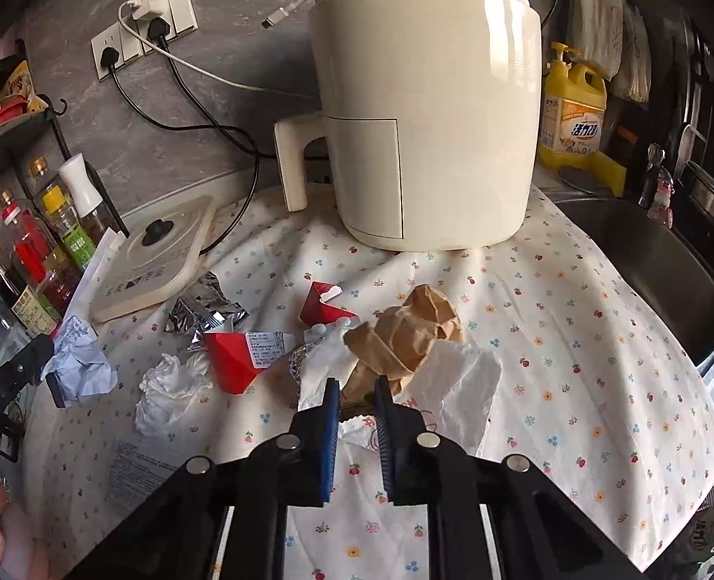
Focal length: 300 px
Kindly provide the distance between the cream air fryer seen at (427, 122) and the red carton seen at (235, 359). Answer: 21.4 centimetres
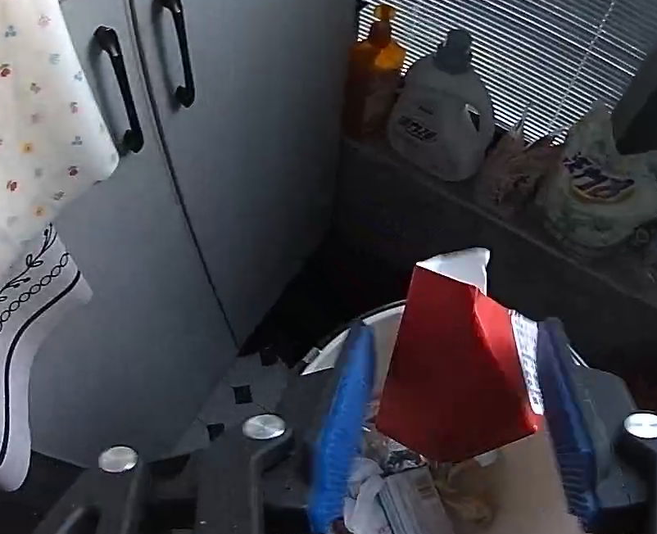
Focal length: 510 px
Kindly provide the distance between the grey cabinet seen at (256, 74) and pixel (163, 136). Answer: 13.1 centimetres
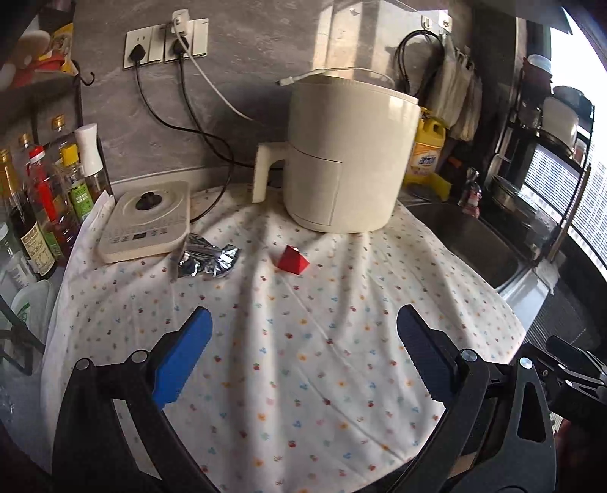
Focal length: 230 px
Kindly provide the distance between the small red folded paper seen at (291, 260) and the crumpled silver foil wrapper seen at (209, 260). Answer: 10.9 centimetres
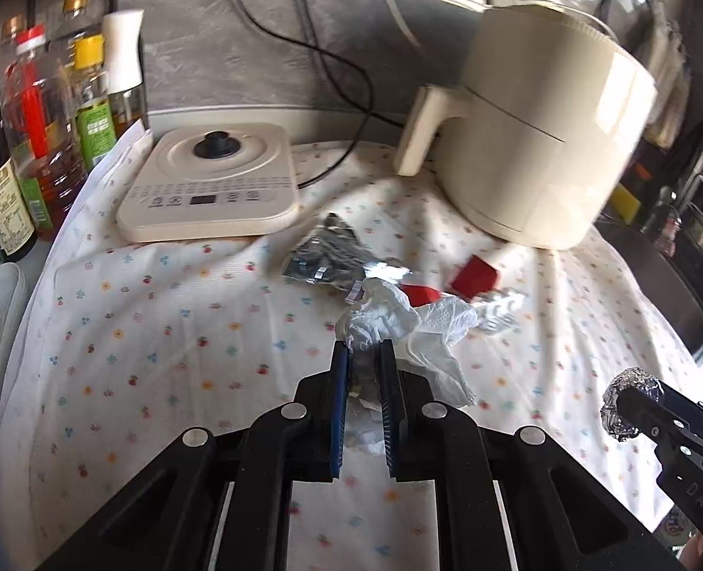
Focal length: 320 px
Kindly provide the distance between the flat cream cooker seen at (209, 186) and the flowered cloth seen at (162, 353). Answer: 16.1 centimetres
